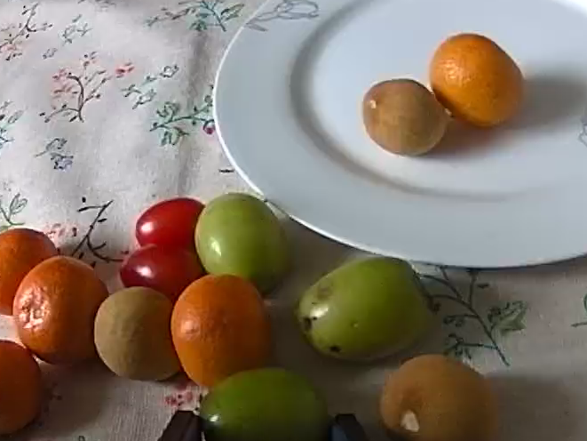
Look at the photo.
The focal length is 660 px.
Compared to the round green fruit @ <265, 418>, does the plate brown fruit @ <405, 117> lie to the left or the right in this wrist-camera image?
[A] right
[B] left
A
Pretend the robot grabs the round green fruit @ <265, 418> and brings it to the loose brown fruit @ <436, 404>. Does the gripper carry it left or right in the frame?
[A] left
[B] right
B
In the image, should the pear-shaped green fruit @ <365, 308> move up or down to reach the round green fruit @ <265, 418>?
[A] up
[B] down
B
Is the pear-shaped green fruit @ <365, 308> too wide to be grasped by fingers that can open only to 2 cm?
[A] No
[B] Yes
B
I need to know whether the plate brown fruit @ <405, 117> is too wide for fingers that open to 4 cm. Is it?
[A] No
[B] Yes
A
